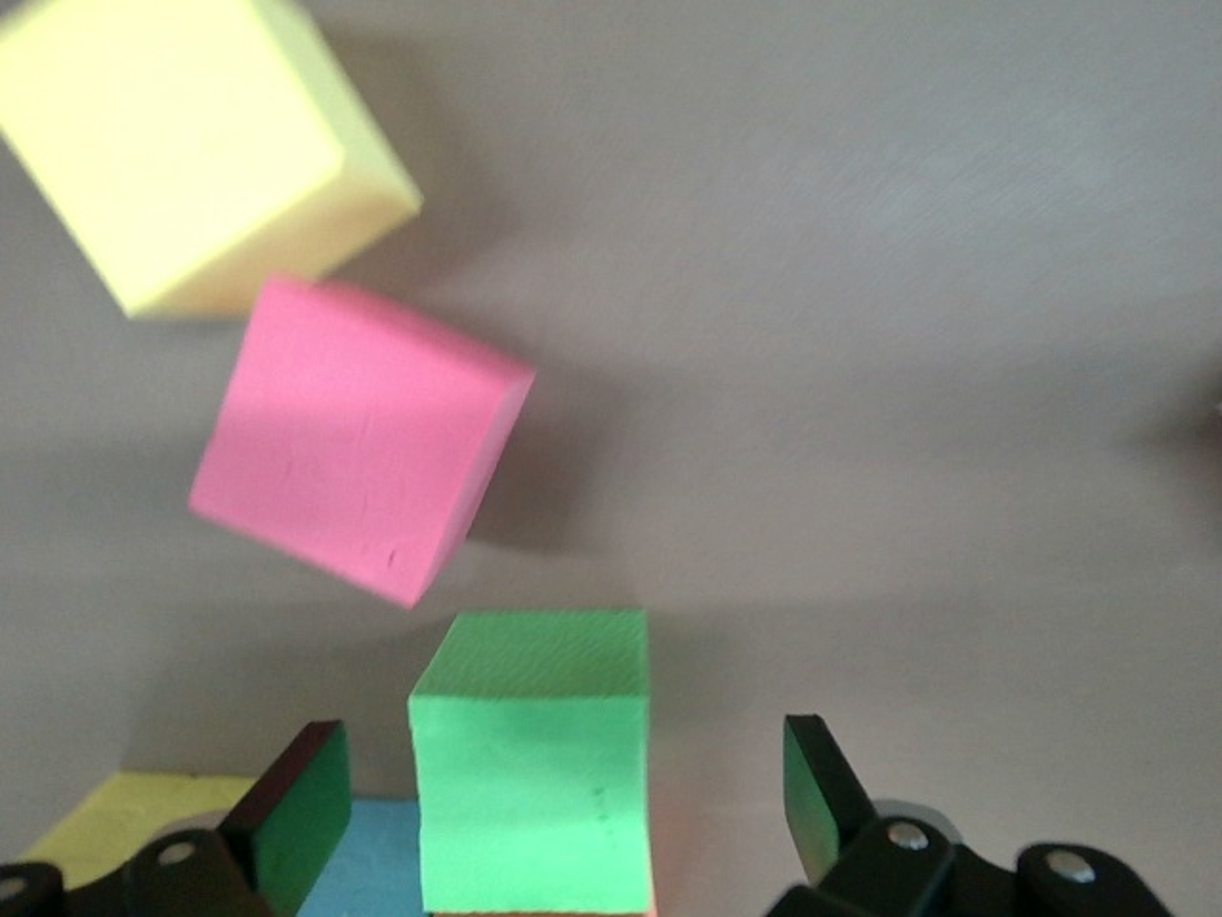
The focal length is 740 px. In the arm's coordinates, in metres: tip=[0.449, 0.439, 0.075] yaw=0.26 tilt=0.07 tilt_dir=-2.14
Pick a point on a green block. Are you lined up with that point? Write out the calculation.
Green block: at (535, 753)
Spot straight below the gripper: (573, 695)
Gap right in the image ≈ -0.009 m
Gap up in the image ≈ -0.014 m
Image right, in the arm's axes = (cos(yaw), sin(yaw)) = (cos(0.26), sin(0.26)) = (0.966, 0.257)
Image up, in the arm's axes = (-sin(yaw), cos(yaw)) = (-0.257, 0.966)
Move = gap right × image right + gap up × image up = -0.009 × (0.966, 0.257) + (-0.014) × (-0.257, 0.966) = (-0.005, -0.016) m
Goal = tip + move = (0.449, 0.439) + (-0.005, -0.016) = (0.444, 0.423) m
Distance to move = √((-0.005)² + (-0.016)²) = 0.017 m
Lined up (within 0.02 m)? 0.017 < 0.02, so yes
